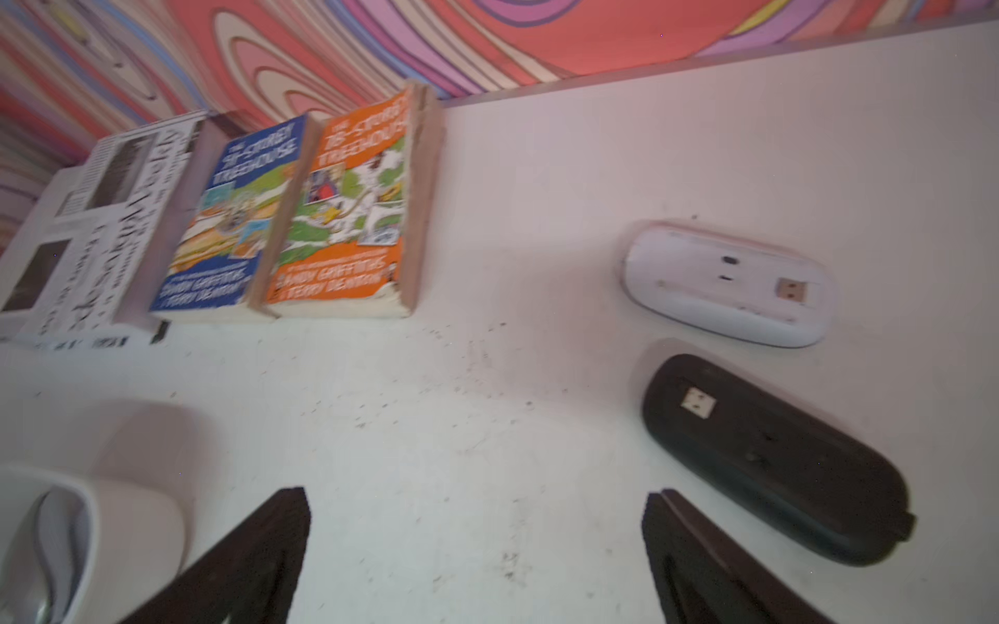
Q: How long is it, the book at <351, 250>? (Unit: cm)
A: Roughly 19.8 cm at its longest.
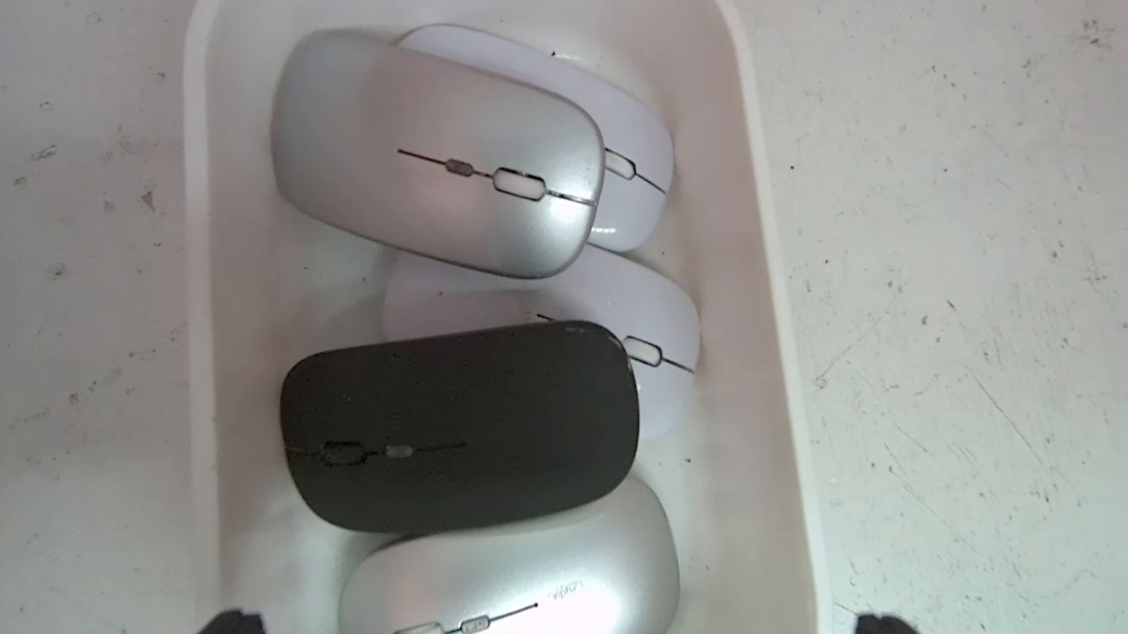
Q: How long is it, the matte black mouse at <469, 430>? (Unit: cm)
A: Roughly 11.0 cm at its longest.
